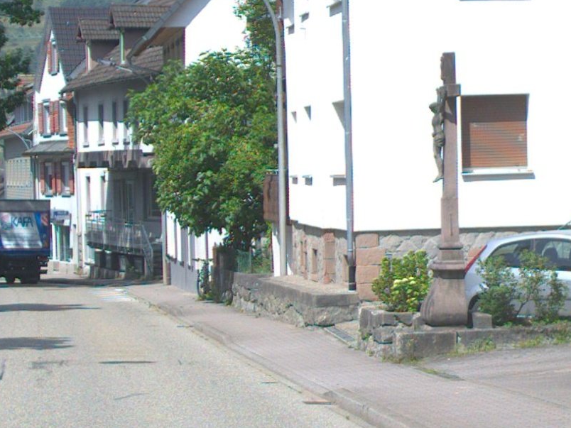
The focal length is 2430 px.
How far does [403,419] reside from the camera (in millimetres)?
21402

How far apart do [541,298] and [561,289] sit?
1.23 ft

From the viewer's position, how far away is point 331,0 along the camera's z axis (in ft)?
151

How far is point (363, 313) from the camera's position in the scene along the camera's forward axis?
1590 inches

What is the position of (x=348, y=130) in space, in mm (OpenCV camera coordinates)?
(1122, -1474, 43447)

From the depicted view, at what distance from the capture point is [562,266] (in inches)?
1251

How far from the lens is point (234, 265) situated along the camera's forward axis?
67677mm

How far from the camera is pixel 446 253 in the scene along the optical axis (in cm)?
3367

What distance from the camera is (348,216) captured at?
43.5 m

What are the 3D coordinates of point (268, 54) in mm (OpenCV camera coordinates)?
(-399, -3734, 57343)

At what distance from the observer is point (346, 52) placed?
43442 millimetres

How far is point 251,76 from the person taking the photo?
57.7 meters

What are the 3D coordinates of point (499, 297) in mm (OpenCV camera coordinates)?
(2809, 1085, 31939)
